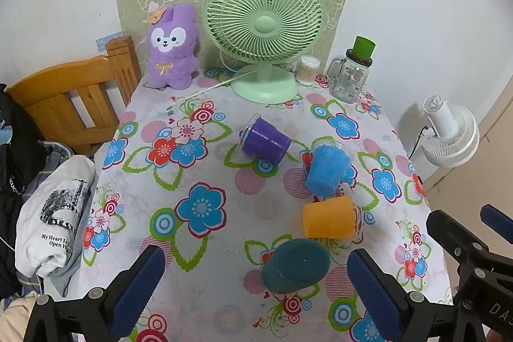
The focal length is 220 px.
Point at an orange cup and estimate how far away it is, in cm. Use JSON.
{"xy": [330, 217], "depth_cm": 30.3}
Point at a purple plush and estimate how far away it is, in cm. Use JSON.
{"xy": [172, 38], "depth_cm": 41.3}
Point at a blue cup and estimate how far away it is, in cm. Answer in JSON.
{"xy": [330, 159], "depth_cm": 35.4}
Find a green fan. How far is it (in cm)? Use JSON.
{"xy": [263, 14], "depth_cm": 28.4}
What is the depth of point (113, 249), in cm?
29.9
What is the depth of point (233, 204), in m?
0.36
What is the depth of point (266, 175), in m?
0.40
